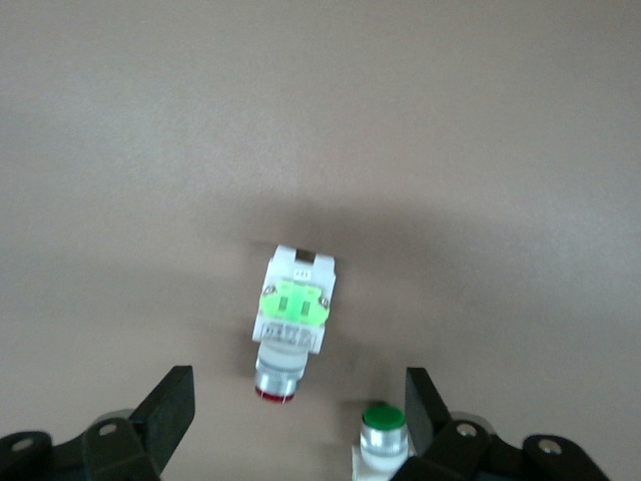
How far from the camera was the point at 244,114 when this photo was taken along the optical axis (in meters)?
0.218

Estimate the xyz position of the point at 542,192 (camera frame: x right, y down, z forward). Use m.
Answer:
(0.129, -0.031, 0.228)

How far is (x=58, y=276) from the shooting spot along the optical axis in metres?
0.225

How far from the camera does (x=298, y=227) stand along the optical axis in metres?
0.227

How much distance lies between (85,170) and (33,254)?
58 mm

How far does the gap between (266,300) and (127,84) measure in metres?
0.142

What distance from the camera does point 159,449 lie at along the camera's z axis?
0.121 meters

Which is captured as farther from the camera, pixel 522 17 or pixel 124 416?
pixel 124 416

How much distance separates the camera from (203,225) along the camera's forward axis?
0.225 meters

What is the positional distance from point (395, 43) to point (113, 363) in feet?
0.816

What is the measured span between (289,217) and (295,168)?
1.11 inches

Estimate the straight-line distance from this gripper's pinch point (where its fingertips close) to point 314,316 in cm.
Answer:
5.0

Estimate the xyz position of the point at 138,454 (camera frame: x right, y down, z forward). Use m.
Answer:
(-0.044, 0.049, 0.091)

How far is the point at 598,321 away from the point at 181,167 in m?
0.268

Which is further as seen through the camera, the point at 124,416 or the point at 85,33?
the point at 124,416

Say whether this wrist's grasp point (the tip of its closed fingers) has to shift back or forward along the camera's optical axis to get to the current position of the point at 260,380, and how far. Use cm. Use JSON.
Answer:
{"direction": "forward", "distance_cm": 4.4}

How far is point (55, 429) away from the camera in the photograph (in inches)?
9.31

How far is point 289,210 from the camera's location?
0.225 m

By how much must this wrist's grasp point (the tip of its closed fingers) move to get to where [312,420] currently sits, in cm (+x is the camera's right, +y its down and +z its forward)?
(0.4, 4.7, 7.7)

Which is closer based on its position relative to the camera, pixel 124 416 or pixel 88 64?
pixel 88 64

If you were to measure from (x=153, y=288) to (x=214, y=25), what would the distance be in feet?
0.500

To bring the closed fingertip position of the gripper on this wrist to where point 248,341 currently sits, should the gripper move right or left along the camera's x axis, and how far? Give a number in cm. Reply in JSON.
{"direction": "left", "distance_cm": 3.5}

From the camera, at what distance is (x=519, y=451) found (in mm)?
104

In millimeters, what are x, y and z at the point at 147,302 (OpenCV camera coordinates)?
(-104, 34, 229)

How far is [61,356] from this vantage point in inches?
9.10
